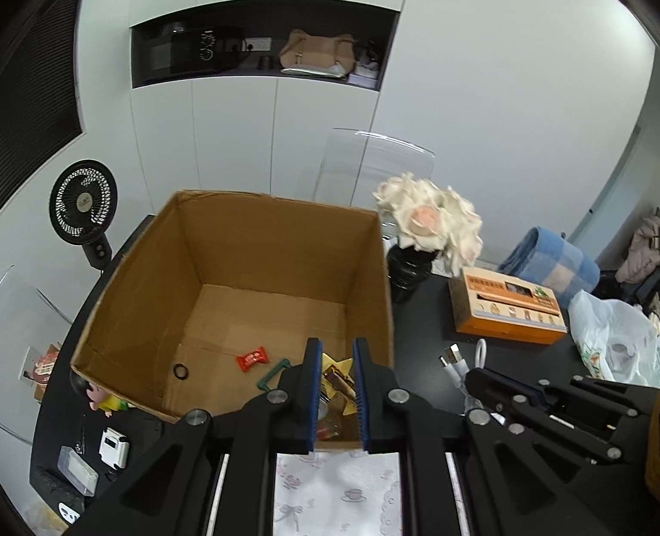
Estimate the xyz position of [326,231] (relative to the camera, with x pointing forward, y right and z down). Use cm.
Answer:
(36.1, -0.4, -5.0)

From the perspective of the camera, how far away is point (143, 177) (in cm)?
124.6

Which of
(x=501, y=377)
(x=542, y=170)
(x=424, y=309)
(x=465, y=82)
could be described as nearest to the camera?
(x=501, y=377)

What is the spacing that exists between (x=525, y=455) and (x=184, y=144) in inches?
59.23

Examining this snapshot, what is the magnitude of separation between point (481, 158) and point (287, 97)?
35.91 inches

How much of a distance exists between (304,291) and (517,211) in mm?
1341

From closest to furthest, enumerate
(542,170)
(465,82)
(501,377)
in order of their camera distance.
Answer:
1. (501,377)
2. (465,82)
3. (542,170)

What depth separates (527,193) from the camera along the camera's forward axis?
42.71 inches

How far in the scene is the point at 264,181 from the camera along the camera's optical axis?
4.170 feet

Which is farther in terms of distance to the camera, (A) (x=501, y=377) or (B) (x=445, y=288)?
(B) (x=445, y=288)

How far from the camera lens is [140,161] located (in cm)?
117.0

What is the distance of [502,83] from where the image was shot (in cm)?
73.0

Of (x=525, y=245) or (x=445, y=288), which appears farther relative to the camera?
(x=525, y=245)

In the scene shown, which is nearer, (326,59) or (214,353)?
(214,353)

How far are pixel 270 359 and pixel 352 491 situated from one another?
245 millimetres

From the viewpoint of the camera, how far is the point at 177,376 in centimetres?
33.5

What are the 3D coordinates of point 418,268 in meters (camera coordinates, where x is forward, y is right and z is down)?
(0.463, 0.161, 0.001)

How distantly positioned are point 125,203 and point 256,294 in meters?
1.579

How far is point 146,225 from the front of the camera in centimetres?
56.8

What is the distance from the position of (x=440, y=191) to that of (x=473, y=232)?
10.1 centimetres

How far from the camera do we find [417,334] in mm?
480

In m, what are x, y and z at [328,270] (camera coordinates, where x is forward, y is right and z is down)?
(0.420, -0.002, 0.004)

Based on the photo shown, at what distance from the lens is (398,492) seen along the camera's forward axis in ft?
0.927
